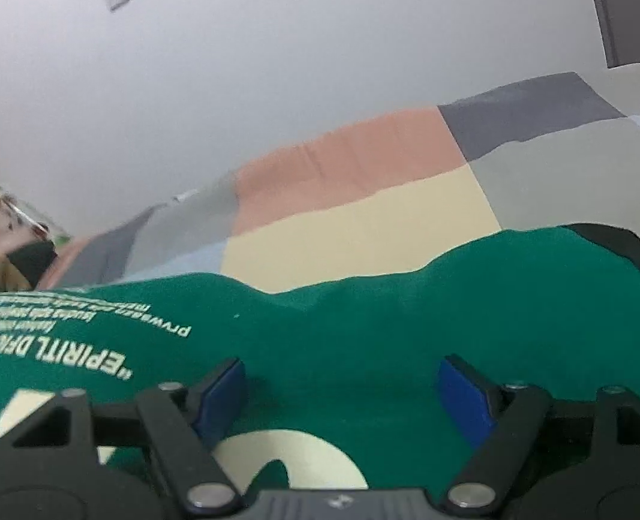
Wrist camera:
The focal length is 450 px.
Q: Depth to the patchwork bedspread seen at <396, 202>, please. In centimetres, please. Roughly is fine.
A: 34
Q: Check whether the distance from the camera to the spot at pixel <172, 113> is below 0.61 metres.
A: no
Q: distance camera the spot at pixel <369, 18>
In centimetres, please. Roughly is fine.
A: 125
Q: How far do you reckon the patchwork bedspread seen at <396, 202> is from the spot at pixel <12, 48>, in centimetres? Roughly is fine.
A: 179
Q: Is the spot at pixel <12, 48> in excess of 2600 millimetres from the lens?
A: no
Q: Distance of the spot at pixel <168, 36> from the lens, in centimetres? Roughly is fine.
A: 130
